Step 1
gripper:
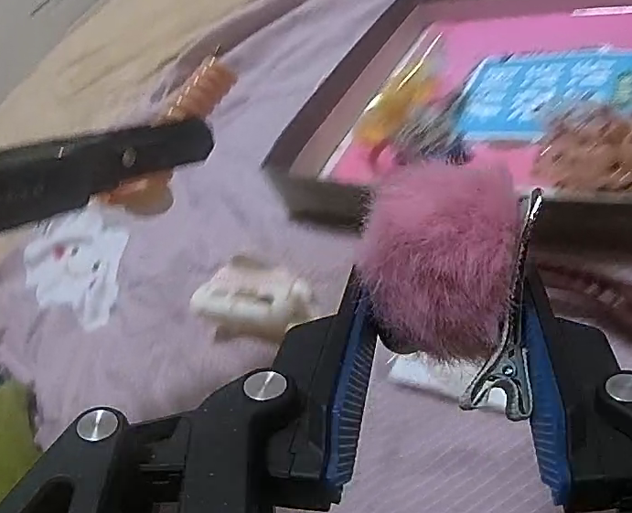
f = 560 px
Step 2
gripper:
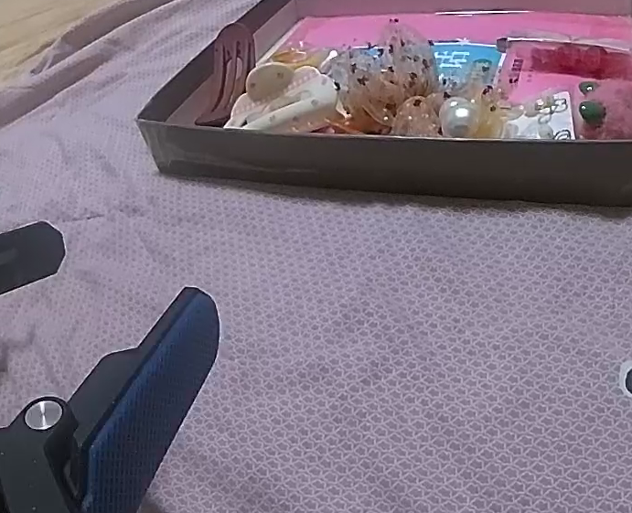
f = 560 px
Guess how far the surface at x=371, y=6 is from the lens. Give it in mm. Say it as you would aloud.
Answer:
four hundred forty-one millimetres
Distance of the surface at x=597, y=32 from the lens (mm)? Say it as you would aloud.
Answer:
three hundred forty-five millimetres
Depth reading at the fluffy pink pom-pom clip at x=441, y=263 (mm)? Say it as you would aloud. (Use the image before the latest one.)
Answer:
ninety-nine millimetres
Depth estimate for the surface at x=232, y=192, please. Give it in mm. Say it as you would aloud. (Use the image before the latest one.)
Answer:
four hundred millimetres
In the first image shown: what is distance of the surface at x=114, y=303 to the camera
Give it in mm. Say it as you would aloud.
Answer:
three hundred ninety-nine millimetres
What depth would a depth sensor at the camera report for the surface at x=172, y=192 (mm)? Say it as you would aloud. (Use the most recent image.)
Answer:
three hundred thirty-three millimetres
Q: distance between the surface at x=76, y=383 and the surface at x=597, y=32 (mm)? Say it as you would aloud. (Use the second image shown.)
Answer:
four hundred millimetres
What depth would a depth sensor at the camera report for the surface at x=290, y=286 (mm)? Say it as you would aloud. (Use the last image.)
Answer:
two hundred fifty-nine millimetres
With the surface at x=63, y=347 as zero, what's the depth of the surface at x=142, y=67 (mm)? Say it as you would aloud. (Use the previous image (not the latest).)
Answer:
three hundred fifty-three millimetres
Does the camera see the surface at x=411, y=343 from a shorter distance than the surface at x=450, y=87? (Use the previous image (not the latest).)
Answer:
yes
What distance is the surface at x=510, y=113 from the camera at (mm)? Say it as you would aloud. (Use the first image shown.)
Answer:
three hundred fifteen millimetres
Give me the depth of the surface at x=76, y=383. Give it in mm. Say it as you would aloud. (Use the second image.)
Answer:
two hundred forty-eight millimetres
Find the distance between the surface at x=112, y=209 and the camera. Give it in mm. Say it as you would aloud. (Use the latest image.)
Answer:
three hundred forty millimetres
